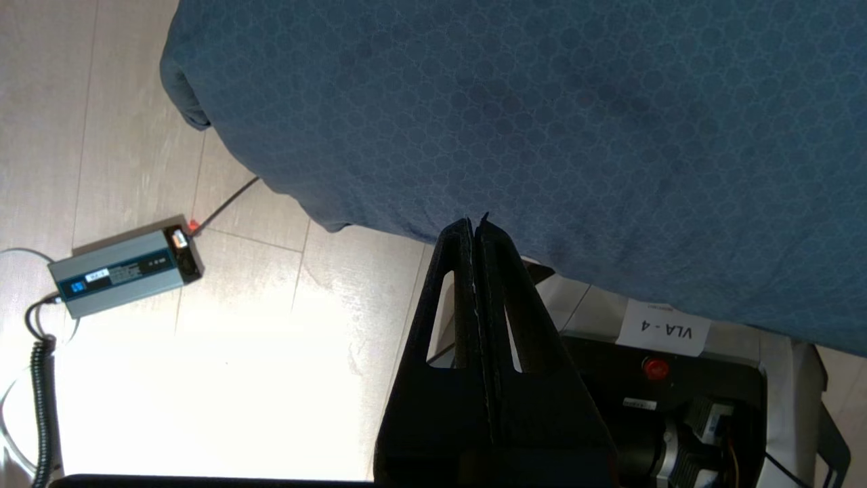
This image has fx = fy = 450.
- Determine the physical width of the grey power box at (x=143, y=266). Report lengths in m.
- Approx. 0.098m
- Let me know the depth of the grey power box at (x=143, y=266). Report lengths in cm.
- Approx. 72.1cm
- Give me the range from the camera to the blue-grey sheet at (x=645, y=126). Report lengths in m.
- Approx. 0.166m
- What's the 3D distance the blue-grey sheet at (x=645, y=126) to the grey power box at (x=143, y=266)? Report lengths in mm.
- Approx. 790mm
